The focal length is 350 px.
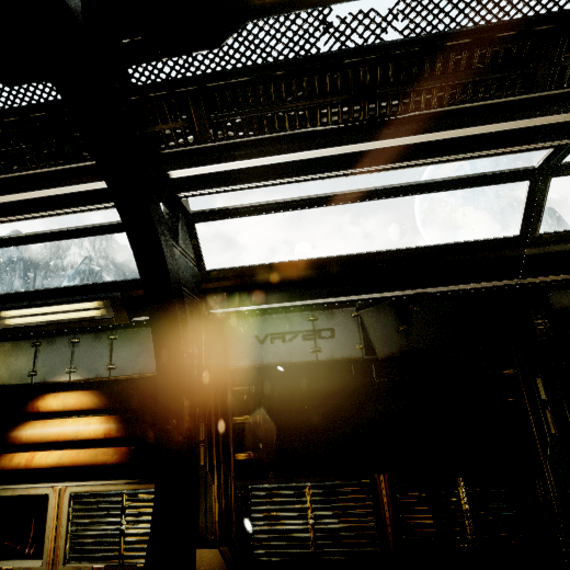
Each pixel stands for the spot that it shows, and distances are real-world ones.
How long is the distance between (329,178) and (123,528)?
4285mm

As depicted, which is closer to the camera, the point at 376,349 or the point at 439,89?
the point at 439,89

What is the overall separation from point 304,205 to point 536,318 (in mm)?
2874

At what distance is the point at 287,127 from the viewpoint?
108 inches

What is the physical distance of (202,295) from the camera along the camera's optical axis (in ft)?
13.5

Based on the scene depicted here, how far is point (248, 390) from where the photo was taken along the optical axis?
13.3ft

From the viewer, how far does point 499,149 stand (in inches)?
123

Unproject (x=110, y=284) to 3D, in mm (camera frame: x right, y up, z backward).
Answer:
(-2118, 3, -4124)

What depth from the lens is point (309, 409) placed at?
3883 mm

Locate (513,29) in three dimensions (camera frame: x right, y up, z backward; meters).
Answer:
(1.49, 1.68, -2.39)

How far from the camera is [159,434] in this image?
2.99 metres

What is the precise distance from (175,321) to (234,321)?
1293 mm

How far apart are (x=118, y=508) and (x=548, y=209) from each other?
8747 centimetres

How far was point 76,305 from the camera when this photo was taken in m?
4.19

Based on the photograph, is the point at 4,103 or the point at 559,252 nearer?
the point at 4,103

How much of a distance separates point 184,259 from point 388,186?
2196 millimetres

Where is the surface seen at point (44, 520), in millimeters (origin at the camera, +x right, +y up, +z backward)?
(-2818, -2750, -3944)

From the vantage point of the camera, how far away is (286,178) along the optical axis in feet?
10.6

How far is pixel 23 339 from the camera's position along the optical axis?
446 centimetres

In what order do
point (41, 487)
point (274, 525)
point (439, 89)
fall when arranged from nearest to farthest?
point (439, 89) → point (274, 525) → point (41, 487)

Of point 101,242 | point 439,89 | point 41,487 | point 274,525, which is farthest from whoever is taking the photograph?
point 101,242

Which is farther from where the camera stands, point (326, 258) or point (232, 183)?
point (326, 258)

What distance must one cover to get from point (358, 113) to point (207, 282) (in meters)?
2.40
